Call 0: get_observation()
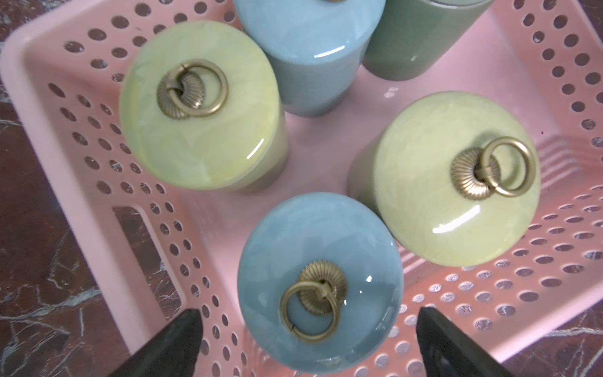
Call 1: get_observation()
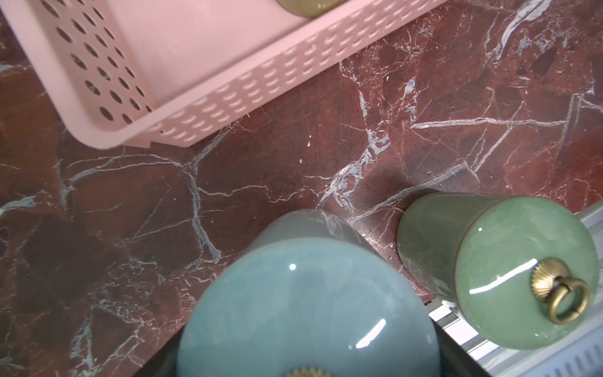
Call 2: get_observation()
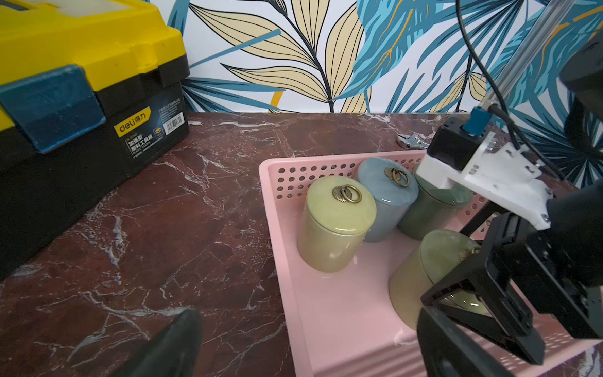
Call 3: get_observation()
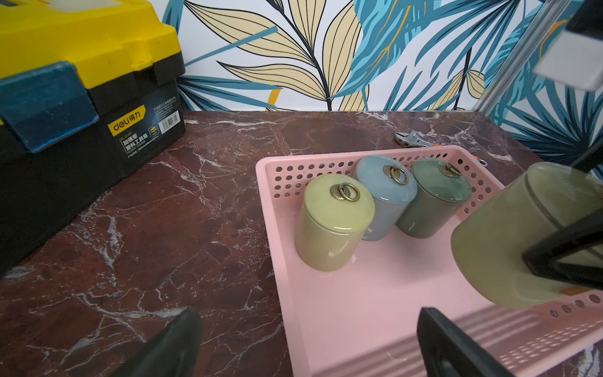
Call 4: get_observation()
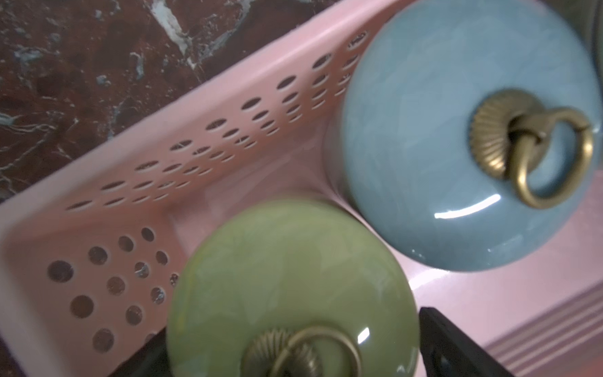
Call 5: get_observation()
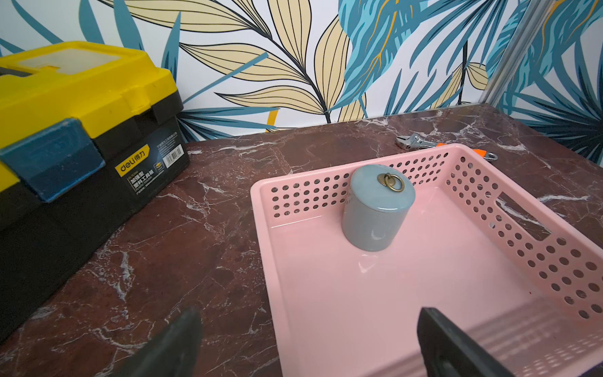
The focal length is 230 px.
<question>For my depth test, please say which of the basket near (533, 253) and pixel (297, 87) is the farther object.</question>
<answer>Pixel (297, 87).</answer>
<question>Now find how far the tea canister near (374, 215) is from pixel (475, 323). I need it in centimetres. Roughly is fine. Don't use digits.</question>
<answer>Sixteen centimetres.</answer>
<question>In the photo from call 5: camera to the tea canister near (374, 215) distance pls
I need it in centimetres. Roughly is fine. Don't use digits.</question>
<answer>Twenty-seven centimetres.</answer>
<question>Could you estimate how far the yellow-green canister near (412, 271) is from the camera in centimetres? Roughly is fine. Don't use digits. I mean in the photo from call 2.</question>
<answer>Twenty-three centimetres.</answer>
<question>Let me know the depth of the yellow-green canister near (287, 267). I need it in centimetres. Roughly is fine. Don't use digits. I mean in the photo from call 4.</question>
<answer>Six centimetres.</answer>
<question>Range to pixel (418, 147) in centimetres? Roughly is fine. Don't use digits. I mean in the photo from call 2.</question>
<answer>Fifty centimetres.</answer>
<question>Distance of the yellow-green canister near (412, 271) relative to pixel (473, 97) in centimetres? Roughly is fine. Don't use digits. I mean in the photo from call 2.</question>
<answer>Seventy-two centimetres.</answer>
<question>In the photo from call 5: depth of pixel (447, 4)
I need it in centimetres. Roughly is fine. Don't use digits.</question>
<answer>Fifty centimetres.</answer>
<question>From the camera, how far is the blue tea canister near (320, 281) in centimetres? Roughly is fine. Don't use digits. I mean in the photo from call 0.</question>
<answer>Ten centimetres.</answer>
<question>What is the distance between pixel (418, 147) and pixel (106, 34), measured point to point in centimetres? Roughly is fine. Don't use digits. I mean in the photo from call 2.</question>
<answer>Fifty-three centimetres.</answer>
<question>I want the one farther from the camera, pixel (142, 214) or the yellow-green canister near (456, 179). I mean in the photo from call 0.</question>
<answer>Pixel (142, 214).</answer>
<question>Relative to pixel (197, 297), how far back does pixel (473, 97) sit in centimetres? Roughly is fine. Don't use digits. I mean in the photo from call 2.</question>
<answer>Forty-five centimetres.</answer>
